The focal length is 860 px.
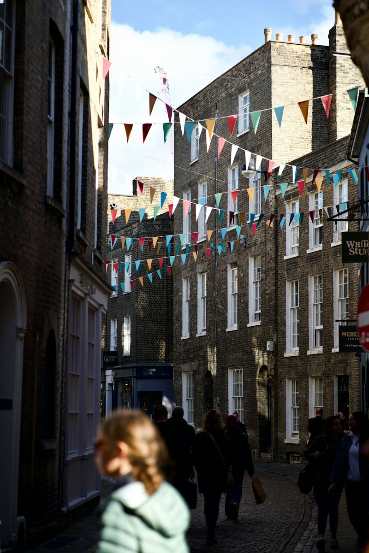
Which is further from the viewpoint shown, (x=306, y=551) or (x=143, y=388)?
(x=143, y=388)

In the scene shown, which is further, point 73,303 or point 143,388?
point 143,388

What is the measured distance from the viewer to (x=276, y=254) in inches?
1141

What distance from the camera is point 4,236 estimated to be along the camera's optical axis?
9188 mm

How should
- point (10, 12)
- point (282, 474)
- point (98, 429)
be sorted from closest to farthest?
point (98, 429) → point (10, 12) → point (282, 474)

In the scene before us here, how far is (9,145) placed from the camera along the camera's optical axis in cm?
977

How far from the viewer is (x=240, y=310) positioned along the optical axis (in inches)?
1252

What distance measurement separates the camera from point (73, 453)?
13281 millimetres

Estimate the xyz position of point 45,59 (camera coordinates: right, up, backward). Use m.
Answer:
(-1.79, 2.81, -11.08)

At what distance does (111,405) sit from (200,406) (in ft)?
36.3

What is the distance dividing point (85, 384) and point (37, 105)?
17.7ft

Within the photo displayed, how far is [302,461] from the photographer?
2709 centimetres

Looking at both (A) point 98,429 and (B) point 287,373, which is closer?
(A) point 98,429

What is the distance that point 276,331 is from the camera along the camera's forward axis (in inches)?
1141

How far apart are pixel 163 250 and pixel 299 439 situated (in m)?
15.9

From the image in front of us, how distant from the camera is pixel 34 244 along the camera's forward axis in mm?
10438

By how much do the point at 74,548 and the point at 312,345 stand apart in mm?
17606

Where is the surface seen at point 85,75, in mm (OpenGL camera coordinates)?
(-1649, 3333, -14234)

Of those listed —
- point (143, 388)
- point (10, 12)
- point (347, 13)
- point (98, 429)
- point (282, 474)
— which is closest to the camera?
point (98, 429)

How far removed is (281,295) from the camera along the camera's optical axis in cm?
2872

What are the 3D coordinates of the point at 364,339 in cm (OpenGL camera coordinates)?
(142, -50, -675)

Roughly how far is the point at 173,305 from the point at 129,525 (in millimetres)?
37137

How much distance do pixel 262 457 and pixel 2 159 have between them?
71.6 feet
